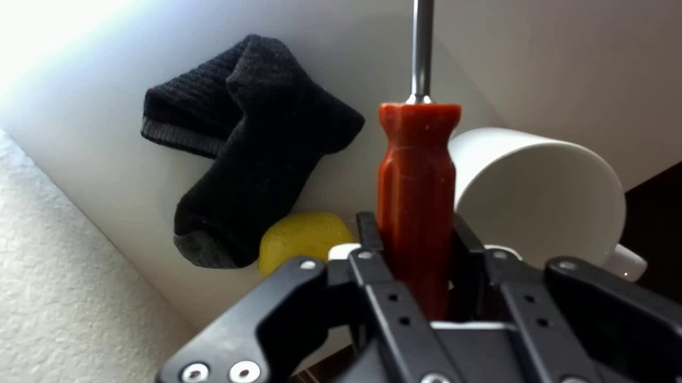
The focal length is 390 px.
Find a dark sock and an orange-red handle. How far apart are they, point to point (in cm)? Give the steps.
Dark sock: pixel (266, 123), depth: about 25.2 cm
Orange-red handle: pixel (419, 176), depth: about 13.8 cm
Difference across the image: about 8.6 cm
Depth difference = 25.2 - 13.8 = 11.4 cm
Distance = sqrt(difference across the image^2 + depth difference^2) = sqrt(8.6^2 + 11.4^2) = 14.3 cm
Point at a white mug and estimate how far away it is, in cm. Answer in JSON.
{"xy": [544, 202], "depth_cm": 28.2}
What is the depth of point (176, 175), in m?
0.31
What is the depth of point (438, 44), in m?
0.28
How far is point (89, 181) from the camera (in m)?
0.32
